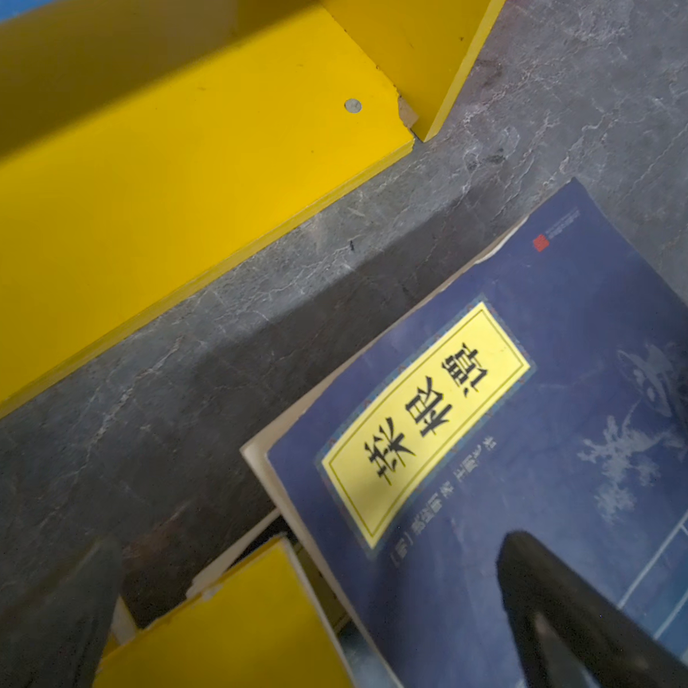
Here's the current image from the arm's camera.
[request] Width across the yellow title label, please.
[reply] Approximately 3.1 cm.
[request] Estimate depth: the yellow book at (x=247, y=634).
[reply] Approximately 11.0 cm.
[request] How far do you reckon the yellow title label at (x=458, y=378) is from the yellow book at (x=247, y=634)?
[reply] Approximately 10.3 cm.
